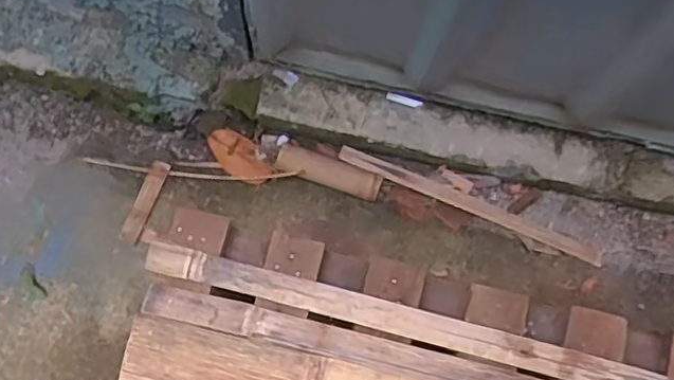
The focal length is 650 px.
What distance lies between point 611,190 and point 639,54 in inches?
14.18

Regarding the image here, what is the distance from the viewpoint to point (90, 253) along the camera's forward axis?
1.100 m

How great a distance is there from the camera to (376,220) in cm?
114.3

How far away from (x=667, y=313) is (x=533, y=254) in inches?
9.42

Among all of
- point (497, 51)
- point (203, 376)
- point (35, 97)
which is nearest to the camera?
point (203, 376)

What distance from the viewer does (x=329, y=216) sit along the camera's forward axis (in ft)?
3.734

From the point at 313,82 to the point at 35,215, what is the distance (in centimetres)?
53.9

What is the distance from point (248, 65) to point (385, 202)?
0.336 metres

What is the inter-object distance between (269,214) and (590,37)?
571 millimetres

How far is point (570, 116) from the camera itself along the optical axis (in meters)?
1.044

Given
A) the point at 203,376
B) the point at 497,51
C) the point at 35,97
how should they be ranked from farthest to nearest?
1. the point at 35,97
2. the point at 497,51
3. the point at 203,376

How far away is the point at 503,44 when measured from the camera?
1.056 metres

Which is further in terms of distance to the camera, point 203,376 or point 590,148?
point 590,148

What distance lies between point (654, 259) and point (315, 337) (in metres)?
0.753

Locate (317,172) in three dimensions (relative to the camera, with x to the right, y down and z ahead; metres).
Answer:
(-0.034, -0.031, 1.140)

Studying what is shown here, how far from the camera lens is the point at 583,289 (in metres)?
1.124

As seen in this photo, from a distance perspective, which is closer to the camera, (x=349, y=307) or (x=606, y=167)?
(x=349, y=307)

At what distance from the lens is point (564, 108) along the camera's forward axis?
104.8 centimetres

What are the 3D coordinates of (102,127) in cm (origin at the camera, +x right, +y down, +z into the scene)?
(-43.3, -11.5, 118.6)

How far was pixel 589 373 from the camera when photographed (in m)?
0.654

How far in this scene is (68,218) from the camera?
111.3 centimetres

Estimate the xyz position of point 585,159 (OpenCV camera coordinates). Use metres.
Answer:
(0.414, -0.050, 1.124)

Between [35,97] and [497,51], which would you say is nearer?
[497,51]
